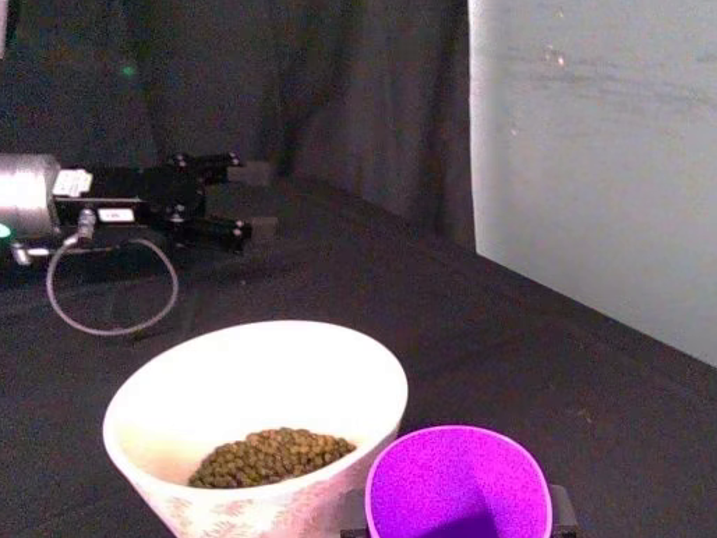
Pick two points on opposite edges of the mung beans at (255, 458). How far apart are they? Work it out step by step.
Real span ≈ 8.1 cm
Edge pixels: (197, 468), (350, 443)
Apparent span = √((350 - 197)² + (468 - 443)²) = 155 px
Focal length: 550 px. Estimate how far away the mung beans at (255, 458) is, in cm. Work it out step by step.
Depth = focal length · real span / apparent span = 550 · 8.1 / 155 = 28.7 cm
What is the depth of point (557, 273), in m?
0.914
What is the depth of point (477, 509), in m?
0.167
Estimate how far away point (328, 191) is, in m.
0.827
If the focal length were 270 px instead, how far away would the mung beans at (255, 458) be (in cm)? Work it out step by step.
Depth = focal length · real span / apparent span = 270 · 8.1 / 155 = 14.1 cm
